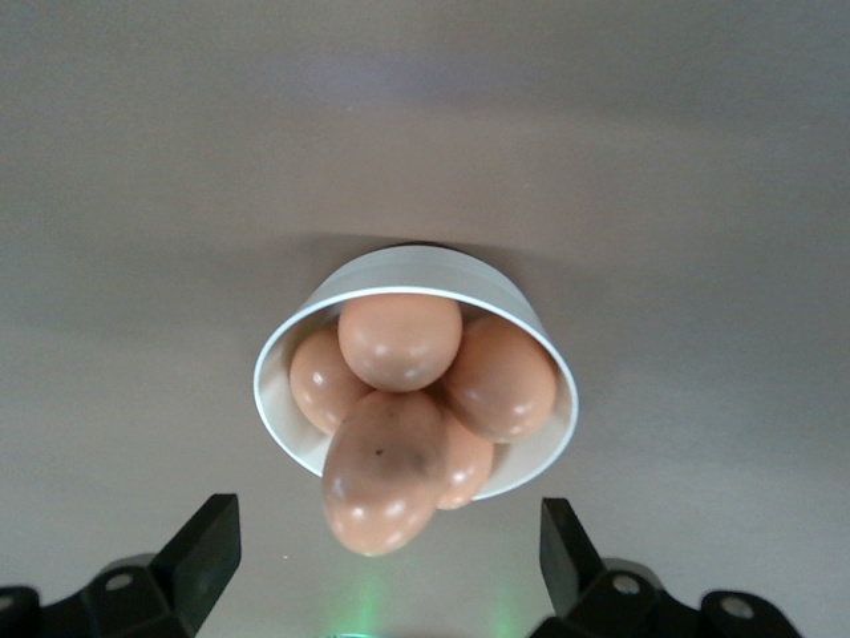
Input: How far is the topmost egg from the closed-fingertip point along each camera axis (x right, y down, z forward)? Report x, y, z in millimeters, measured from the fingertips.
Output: (-2, -15, -9)
